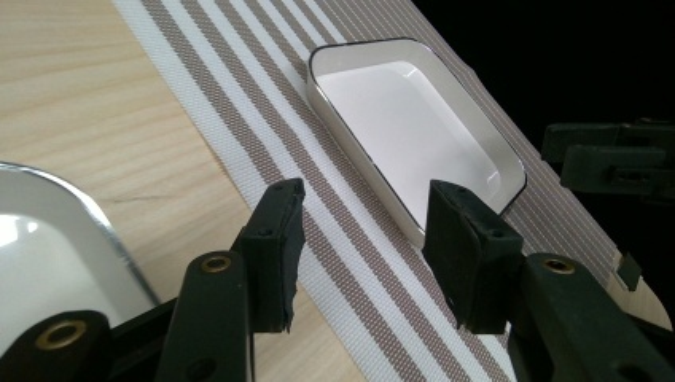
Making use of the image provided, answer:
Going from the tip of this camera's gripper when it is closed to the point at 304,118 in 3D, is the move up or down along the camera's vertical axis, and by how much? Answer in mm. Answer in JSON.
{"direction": "up", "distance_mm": 51}

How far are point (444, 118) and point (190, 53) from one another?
0.650 ft

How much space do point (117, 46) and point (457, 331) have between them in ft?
0.747

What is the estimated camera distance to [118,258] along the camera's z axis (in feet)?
0.340

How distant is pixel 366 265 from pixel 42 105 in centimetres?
15.8

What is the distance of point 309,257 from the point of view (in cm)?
16.4

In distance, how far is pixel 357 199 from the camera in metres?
0.197

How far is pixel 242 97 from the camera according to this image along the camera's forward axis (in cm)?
19.2

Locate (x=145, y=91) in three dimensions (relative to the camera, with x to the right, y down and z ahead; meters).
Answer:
(-0.092, -0.048, 0.164)

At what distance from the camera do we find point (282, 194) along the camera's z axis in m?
0.083

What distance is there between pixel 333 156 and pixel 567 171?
0.127 m

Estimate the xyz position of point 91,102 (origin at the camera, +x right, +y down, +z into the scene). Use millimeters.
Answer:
(-107, -38, 149)

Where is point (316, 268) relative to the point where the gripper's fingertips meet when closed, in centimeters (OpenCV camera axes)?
(-2.0, 2.9, 5.0)

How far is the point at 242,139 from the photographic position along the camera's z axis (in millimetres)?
177

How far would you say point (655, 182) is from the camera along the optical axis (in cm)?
16.9

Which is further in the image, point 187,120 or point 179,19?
point 179,19

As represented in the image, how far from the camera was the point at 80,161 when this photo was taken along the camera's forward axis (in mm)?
135

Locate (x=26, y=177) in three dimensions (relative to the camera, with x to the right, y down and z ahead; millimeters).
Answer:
(-92, -4, 102)

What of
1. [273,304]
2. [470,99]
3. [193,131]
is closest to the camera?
[273,304]

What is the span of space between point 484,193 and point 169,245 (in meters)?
0.219

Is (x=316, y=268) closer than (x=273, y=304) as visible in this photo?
No

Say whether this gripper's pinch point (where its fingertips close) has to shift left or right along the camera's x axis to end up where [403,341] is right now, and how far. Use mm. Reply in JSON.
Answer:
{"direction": "right", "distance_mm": 22}

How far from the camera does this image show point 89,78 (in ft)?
0.503

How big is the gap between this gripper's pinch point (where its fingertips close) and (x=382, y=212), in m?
0.090

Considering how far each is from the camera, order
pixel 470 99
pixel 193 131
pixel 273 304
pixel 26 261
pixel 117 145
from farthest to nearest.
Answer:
pixel 470 99
pixel 193 131
pixel 117 145
pixel 26 261
pixel 273 304

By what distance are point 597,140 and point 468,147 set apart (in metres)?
0.091
